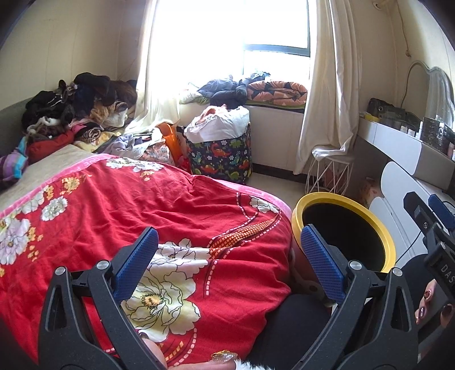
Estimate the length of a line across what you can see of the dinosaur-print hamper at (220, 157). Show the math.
True span ≈ 49.7 cm
Edge pixels: (190, 162), (251, 153)
Span in the image = √((251 − 190)² + (162 − 153)²) = 62 px
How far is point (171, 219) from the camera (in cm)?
34.3
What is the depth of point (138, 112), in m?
1.54
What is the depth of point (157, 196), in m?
0.40
